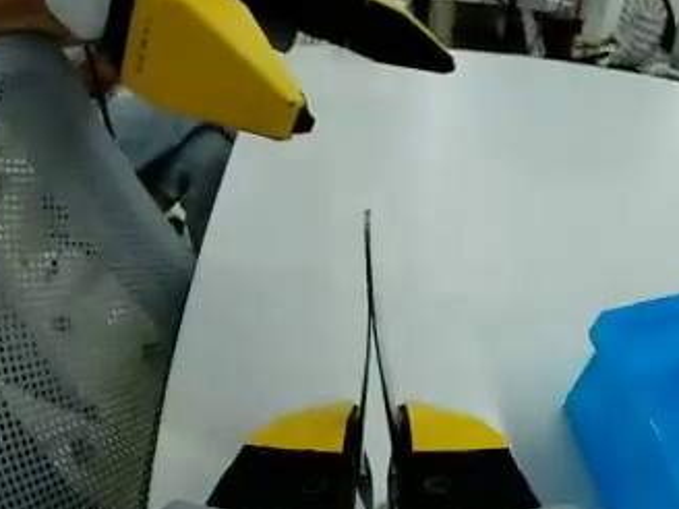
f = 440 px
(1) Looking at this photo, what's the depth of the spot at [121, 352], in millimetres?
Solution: 188 millimetres.
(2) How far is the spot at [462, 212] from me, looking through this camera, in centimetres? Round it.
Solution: 28 centimetres.
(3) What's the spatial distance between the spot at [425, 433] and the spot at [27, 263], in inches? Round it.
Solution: 7 inches.
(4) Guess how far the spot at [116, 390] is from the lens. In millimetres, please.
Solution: 178 millimetres.
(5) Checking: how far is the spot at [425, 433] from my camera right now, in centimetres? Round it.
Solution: 9 centimetres.
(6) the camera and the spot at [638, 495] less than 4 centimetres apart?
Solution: No.
